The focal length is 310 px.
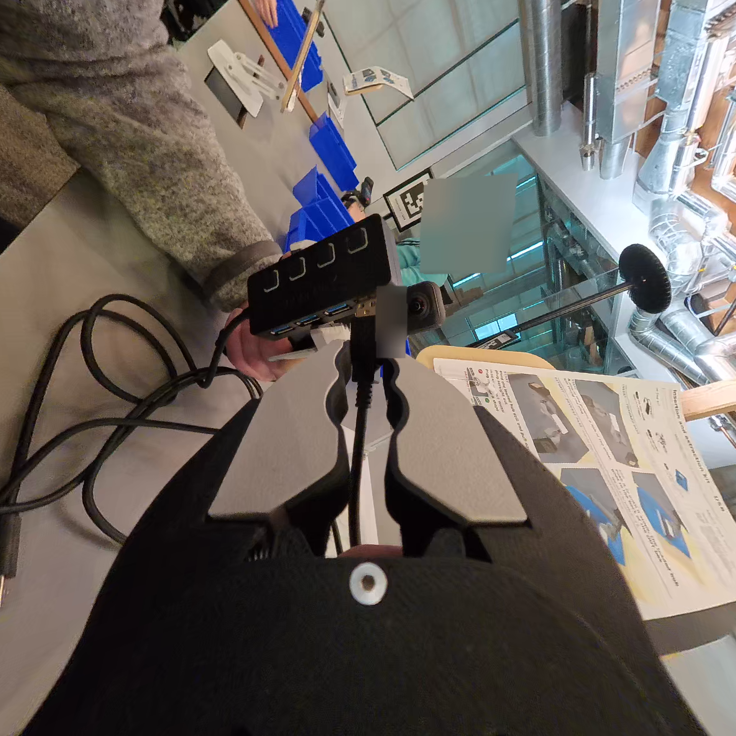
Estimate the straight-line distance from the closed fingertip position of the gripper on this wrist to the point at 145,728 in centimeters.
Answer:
12.2

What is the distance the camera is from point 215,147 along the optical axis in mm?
266

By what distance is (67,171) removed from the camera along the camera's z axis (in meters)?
1.084

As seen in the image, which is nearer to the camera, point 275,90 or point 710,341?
point 275,90

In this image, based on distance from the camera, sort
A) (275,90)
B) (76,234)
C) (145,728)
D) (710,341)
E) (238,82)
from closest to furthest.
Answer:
(145,728), (76,234), (238,82), (275,90), (710,341)

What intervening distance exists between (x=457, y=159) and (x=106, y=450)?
229.72 inches

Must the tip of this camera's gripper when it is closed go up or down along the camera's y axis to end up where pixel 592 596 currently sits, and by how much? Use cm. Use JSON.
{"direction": "down", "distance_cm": 4.7}

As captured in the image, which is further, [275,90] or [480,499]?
[275,90]

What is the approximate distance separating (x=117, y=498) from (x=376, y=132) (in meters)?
5.580

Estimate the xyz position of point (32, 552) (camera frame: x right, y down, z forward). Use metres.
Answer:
(-0.176, 0.097, 0.162)

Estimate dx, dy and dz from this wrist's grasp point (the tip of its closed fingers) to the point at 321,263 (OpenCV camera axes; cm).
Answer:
(-2.4, -4.6, 1.5)

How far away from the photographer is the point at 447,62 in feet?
13.202

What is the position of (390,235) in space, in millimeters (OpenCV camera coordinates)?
(12, -68, 158)

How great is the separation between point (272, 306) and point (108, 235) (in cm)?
20.9

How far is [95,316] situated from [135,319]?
0.116 feet

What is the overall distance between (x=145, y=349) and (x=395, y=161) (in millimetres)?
5732

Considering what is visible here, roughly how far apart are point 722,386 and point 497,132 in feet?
14.260

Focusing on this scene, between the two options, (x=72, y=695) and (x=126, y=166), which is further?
(x=126, y=166)

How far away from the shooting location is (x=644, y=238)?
9.494 ft

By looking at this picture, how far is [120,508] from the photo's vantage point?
0.661 ft

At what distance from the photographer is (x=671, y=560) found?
1.083ft

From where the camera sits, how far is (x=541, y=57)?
3.495 meters

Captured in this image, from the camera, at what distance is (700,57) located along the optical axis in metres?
1.985

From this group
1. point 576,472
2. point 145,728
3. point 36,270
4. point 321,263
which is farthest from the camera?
point 576,472

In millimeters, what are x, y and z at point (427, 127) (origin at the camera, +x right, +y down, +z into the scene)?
(889, -3564, 4576)

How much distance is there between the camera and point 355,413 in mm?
536

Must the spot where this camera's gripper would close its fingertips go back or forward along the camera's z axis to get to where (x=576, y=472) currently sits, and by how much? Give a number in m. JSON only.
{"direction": "forward", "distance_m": 0.215}
